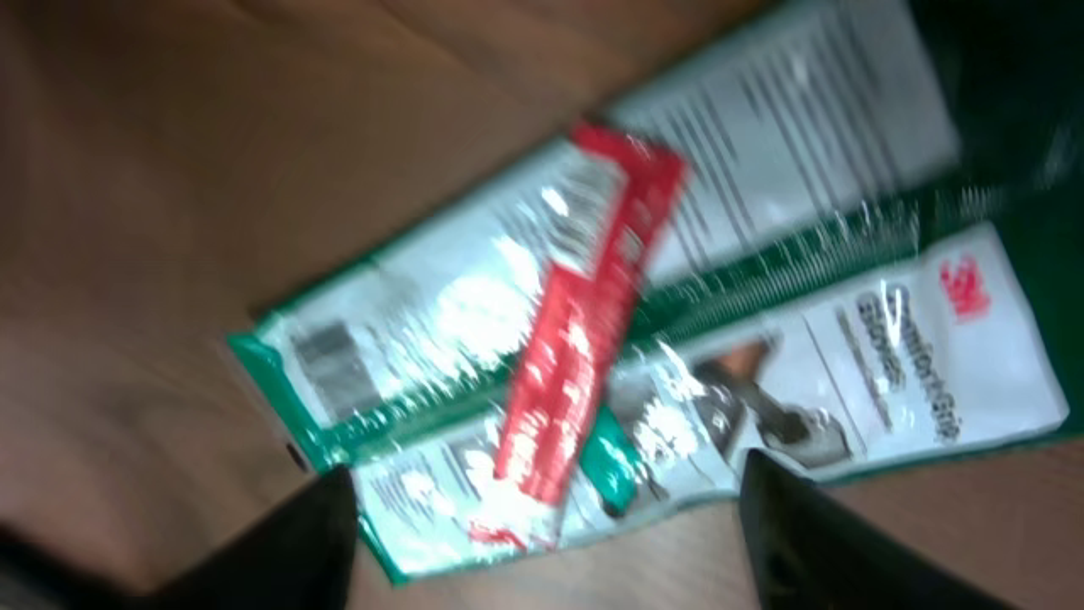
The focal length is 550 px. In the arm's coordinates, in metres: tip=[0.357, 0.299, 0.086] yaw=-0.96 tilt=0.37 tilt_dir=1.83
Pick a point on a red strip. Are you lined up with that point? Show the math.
Red strip: at (576, 339)
Going straight down, the gripper lands at: (635, 333)
Gap right in the picture ≈ -0.018 m
Gap up in the picture ≈ -0.003 m
Picture right, in the arm's axes = (cos(yaw), sin(yaw)) = (cos(-0.96), sin(-0.96)) = (0.574, -0.819)
Picture up, in the arm's axes = (-sin(yaw), cos(yaw)) = (0.819, 0.574)
Move = gap right * picture right + gap up * picture up = -0.018 * (0.574, -0.819) + (-0.003) * (0.819, 0.574) = (-0.013, 0.013) m
Goal = tip + move = (0.357, 0.299) + (-0.013, 0.013) = (0.344, 0.312) m
Distance to move = sqrt((-0.013)^2 + 0.013^2) = 0.018 m
Lined up (within 0.02 m)? 0.018 < 0.02, so yes
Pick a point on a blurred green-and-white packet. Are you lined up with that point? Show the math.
Blurred green-and-white packet: at (813, 339)
Going straight down, the gripper lands at: (635, 333)
Gap right in the picture ≈ 0.052 m
Gap up in the picture ≈ 0.004 m
Picture right, in the arm's axes = (cos(yaw), sin(yaw)) = (cos(-0.96), sin(-0.96)) = (0.574, -0.819)
Picture up, in the arm's axes = (-sin(yaw), cos(yaw)) = (0.819, 0.574)
Move = gap right * picture right + gap up * picture up = 0.052 * (0.574, -0.819) + 0.004 * (0.819, 0.574) = (0.033, -0.040) m
Goal = tip + move = (0.357, 0.299) + (0.033, -0.040) = (0.390, 0.259) m
Distance to move = sqrt(0.033^2 + (-0.040)^2) = 0.052 m
Lined up (within 0.02 m)? 0.052 >= 0.02, so no
